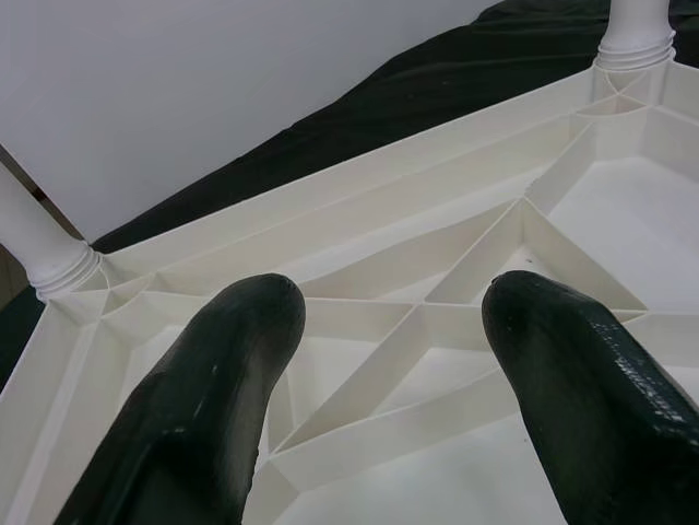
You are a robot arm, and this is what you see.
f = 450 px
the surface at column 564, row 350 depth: 7.1 centimeters
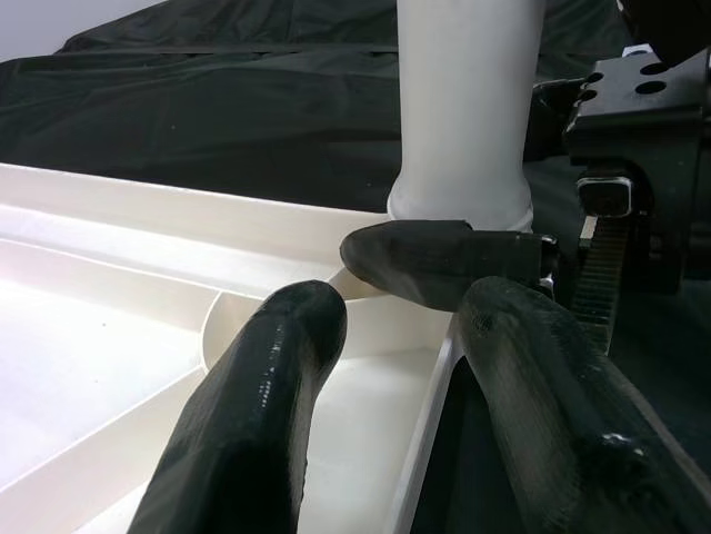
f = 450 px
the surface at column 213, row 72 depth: 46.9 centimeters
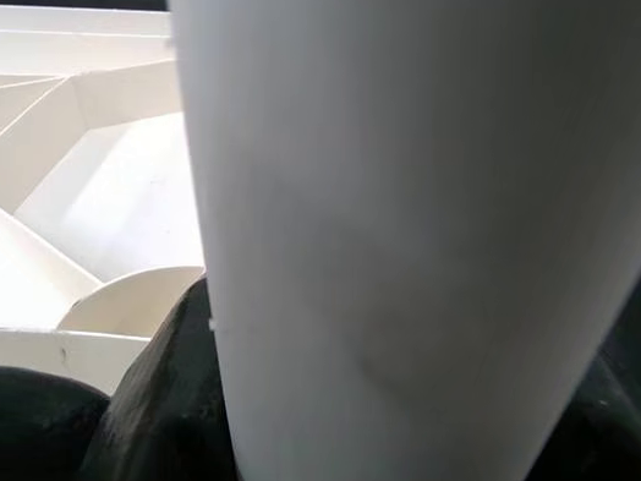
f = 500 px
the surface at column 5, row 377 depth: 7.9 centimeters
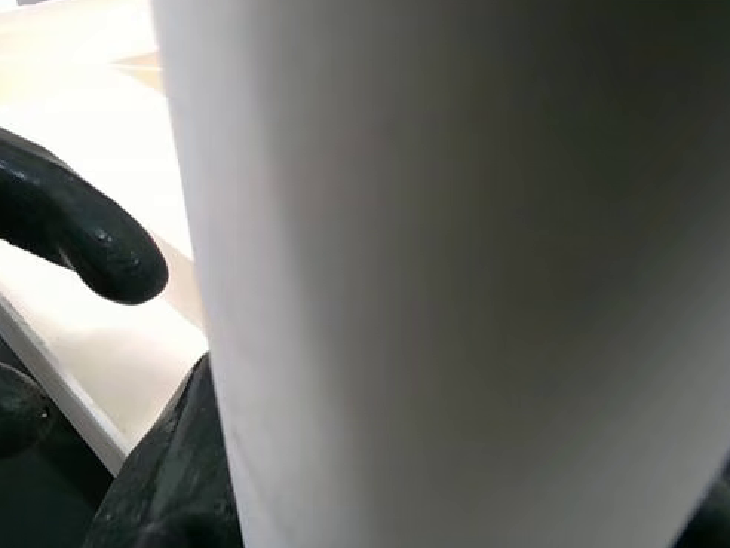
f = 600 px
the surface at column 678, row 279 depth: 4.8 centimeters
